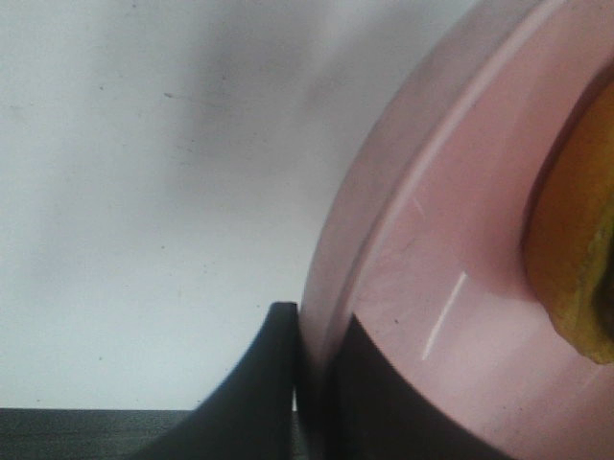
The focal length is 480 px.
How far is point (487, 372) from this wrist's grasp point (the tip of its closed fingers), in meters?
0.06

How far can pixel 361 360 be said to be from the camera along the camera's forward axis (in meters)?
0.09

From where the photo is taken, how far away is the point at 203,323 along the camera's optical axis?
220 millimetres

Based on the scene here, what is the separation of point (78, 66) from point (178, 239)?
75mm

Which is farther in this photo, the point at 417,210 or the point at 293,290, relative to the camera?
the point at 293,290

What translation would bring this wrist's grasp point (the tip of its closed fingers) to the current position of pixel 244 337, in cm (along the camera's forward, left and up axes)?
(11.2, 3.1, -3.0)

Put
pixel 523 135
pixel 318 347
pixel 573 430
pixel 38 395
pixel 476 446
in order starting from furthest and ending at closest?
pixel 38 395
pixel 573 430
pixel 523 135
pixel 318 347
pixel 476 446

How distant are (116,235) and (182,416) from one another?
3.91 inches

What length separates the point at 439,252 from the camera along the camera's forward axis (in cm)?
11.7

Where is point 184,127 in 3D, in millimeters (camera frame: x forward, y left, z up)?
(188, 48, 33)

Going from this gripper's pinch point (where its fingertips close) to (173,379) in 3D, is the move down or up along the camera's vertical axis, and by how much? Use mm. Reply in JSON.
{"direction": "down", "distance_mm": 46}

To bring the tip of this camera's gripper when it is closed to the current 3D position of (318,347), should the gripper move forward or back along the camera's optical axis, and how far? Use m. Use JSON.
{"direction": "back", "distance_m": 0.029}

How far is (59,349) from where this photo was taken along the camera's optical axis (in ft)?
0.64

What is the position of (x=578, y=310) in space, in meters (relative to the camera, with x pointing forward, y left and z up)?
(0.128, -0.071, -0.026)

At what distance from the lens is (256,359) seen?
87 millimetres

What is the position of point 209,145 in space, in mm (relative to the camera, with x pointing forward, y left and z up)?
(195, 40, 27)

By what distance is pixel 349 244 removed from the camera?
7.9 cm

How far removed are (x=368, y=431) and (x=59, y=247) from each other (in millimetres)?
156

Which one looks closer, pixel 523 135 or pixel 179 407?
pixel 523 135

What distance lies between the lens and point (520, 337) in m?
0.14

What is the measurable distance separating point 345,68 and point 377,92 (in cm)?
2.1

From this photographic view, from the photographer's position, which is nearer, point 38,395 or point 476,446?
point 476,446

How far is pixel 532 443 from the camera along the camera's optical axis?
0.15 metres

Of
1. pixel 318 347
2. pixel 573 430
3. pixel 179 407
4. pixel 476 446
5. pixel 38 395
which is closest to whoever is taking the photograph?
pixel 476 446

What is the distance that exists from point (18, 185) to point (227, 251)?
0.274ft

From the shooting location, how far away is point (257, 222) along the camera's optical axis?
21.5 cm

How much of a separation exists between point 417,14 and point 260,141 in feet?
0.31
